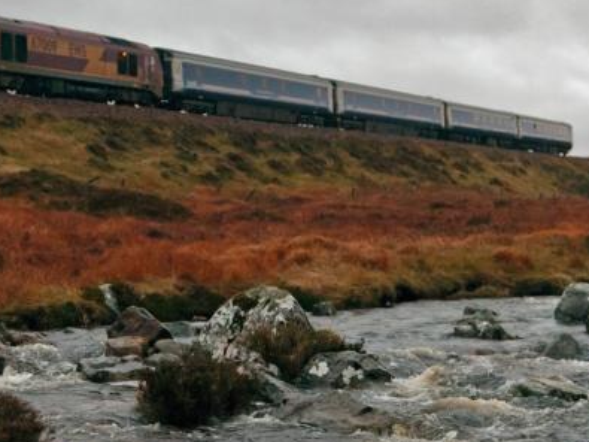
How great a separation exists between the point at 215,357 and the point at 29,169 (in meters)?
35.7

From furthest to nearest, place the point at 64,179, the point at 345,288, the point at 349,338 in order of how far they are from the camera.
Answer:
the point at 64,179
the point at 345,288
the point at 349,338

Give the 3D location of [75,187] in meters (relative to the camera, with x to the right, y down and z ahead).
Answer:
(-10.94, -1.68, 45.22)

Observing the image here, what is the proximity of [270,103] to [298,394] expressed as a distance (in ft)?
210

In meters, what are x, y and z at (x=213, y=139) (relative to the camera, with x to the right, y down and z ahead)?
(-6.03, -6.09, 67.78)

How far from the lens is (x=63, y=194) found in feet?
142

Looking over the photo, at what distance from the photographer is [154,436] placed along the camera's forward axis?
12319mm

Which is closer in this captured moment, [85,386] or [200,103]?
[85,386]

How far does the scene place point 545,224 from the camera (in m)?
45.8

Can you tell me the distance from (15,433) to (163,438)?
2.21 meters

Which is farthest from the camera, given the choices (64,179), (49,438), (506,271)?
(64,179)

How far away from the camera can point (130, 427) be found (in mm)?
12701

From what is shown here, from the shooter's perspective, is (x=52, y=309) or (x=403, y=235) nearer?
(x=52, y=309)

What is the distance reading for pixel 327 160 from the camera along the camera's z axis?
7396 cm

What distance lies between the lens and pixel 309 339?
17.0 metres

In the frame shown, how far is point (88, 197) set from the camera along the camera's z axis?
43330mm

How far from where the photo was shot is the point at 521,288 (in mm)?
30486

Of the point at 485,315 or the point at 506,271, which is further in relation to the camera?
the point at 506,271

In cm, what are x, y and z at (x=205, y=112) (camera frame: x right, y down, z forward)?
(-728, -880, 7355)

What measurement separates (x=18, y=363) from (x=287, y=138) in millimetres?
58287

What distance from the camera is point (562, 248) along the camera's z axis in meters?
36.8

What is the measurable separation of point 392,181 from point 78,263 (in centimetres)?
4999

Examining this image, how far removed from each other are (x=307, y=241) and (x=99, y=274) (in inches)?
380
